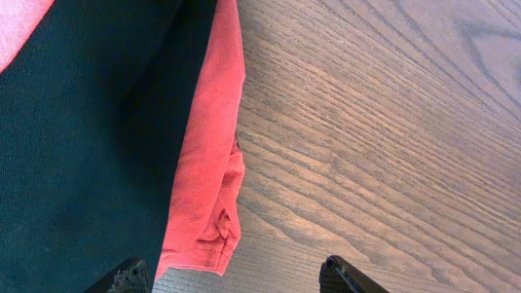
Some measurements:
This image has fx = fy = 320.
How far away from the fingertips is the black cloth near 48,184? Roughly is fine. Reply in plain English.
From the end effector fingertips to the black cloth near 48,184 it is 13 cm.
